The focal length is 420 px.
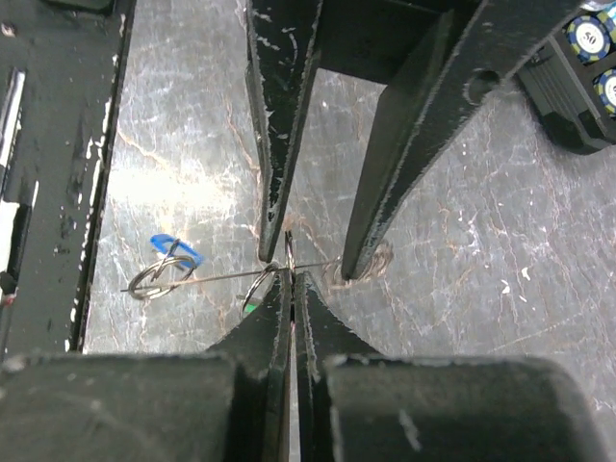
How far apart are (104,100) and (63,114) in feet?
0.101

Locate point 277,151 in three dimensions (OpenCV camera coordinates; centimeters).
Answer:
(-0.9, -2.3, 12.3)

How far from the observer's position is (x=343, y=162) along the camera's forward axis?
1.131ft

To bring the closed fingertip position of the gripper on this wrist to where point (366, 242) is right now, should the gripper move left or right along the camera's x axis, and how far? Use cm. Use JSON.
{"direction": "right", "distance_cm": 2.5}

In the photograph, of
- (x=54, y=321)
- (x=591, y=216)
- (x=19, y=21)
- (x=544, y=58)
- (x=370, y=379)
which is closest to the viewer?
(x=370, y=379)

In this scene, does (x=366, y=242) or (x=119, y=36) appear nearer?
(x=366, y=242)

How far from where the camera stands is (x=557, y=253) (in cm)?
37.7

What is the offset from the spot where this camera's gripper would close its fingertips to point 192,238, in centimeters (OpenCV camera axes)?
(-8.1, -1.2, 15.8)

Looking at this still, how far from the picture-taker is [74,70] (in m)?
0.306

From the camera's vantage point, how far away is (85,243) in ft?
0.954

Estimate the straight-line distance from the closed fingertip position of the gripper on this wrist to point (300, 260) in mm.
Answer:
174

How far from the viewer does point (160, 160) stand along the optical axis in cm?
31.2

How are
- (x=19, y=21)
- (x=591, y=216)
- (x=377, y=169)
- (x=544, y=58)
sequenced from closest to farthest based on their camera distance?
(x=377, y=169) < (x=19, y=21) < (x=544, y=58) < (x=591, y=216)

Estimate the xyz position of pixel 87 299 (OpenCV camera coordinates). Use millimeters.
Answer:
(-154, 48, 285)

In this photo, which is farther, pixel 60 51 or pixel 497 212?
pixel 497 212

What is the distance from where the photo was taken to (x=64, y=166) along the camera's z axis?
0.295 meters

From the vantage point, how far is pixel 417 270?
343 mm

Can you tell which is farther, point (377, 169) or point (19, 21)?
point (19, 21)

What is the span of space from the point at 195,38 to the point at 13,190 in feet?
0.585

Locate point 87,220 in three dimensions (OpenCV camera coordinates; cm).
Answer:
(-15.8, -0.7, 29.3)

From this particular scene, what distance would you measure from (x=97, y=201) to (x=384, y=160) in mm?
240

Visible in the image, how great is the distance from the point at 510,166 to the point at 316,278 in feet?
0.688

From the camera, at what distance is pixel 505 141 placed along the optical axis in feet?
1.260

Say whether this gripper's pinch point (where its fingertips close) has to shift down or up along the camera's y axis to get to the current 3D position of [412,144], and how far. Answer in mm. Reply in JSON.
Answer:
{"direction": "up", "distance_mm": 42}

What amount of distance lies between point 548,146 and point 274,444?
0.418m

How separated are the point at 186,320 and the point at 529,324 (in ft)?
0.934

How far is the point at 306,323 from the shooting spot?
94mm
